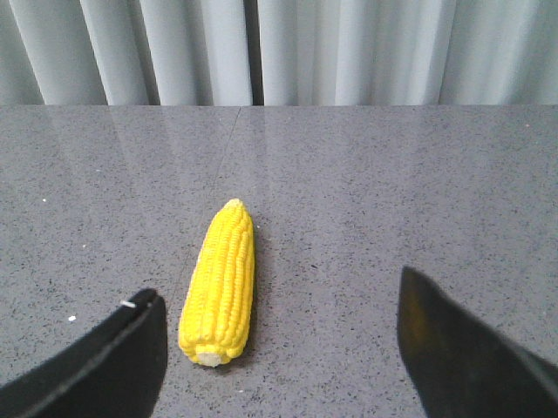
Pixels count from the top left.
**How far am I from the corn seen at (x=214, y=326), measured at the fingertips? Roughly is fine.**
20cm

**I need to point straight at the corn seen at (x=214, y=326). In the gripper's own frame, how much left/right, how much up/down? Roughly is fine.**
left: 5cm; down: 12cm

